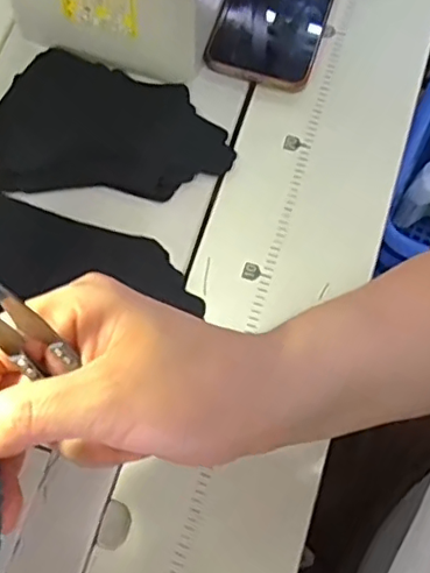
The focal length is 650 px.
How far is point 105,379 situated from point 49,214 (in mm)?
231

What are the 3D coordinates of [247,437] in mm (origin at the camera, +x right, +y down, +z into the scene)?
(12, 56, 245)

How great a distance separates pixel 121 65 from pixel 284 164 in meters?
0.134

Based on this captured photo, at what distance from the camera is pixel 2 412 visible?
0.703 feet

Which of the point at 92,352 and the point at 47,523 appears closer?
the point at 92,352

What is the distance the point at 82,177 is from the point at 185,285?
0.101 m

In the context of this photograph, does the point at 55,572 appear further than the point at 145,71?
No

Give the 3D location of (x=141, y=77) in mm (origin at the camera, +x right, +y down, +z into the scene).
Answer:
(-53, -150, 461)

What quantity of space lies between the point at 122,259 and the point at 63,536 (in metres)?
0.170

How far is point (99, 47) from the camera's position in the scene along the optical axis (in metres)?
0.441

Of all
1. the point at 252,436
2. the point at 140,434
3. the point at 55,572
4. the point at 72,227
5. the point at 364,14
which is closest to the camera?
the point at 140,434

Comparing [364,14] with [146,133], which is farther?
[364,14]

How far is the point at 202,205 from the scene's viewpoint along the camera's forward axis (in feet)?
1.426

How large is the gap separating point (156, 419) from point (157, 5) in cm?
27.1

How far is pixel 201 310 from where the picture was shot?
41.9cm

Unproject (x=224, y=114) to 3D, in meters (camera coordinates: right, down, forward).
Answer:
(0.006, -0.122, 0.458)

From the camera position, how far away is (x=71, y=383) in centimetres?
21.9

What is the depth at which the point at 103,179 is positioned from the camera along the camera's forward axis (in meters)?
0.432

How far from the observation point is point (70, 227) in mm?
426

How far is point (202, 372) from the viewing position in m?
0.226

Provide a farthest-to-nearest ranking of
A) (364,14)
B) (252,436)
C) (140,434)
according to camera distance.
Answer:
(364,14), (252,436), (140,434)

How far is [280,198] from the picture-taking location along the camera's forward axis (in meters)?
0.442

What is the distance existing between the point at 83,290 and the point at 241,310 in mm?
193
